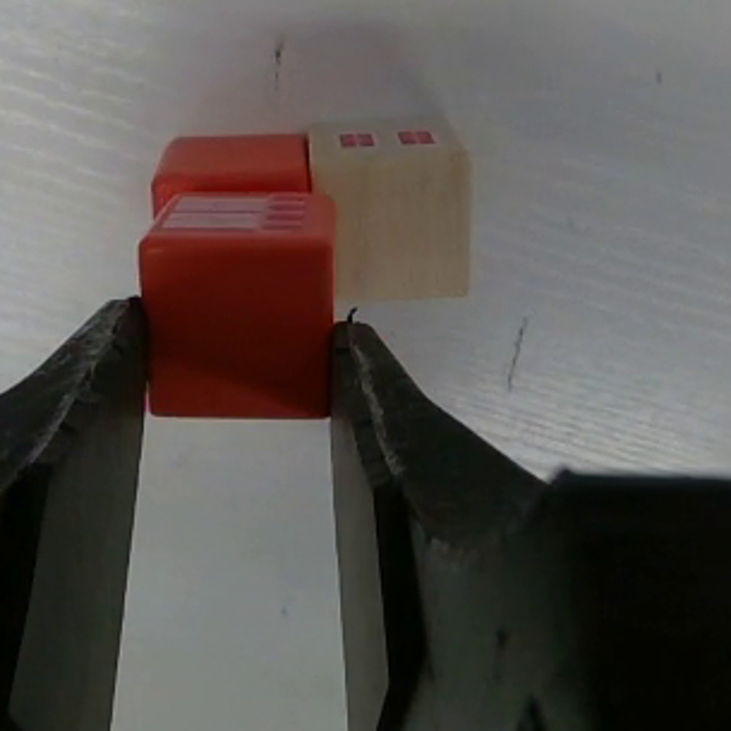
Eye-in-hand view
**Is the breadth of the red-orange cube @ (x=238, y=305) smaller than 1.3 cm? Return a boolean.**
false

**ok so the pale tan cube @ (x=391, y=212) and the red-orange cube @ (x=238, y=305), which one is further away from the camera in this shot**
pale tan cube

